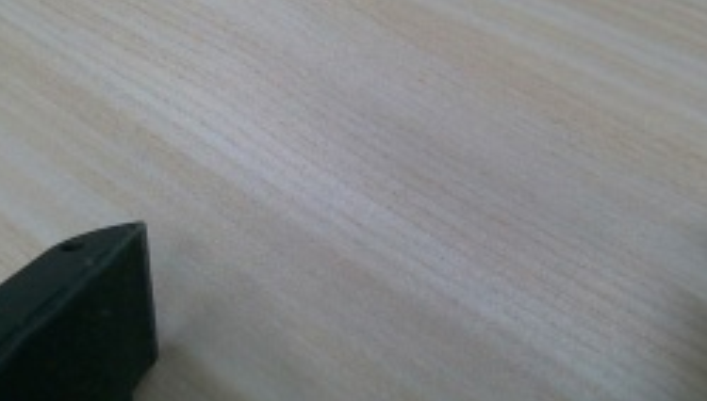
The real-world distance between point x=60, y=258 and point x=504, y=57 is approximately 9 cm.
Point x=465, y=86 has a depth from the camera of 12 cm.
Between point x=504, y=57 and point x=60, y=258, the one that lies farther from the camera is point x=504, y=57.
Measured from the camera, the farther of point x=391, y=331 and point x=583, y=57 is point x=583, y=57.
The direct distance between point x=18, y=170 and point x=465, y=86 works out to 9 cm.
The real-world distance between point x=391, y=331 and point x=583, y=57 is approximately 7 cm.
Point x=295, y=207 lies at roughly 11 cm from the camera.
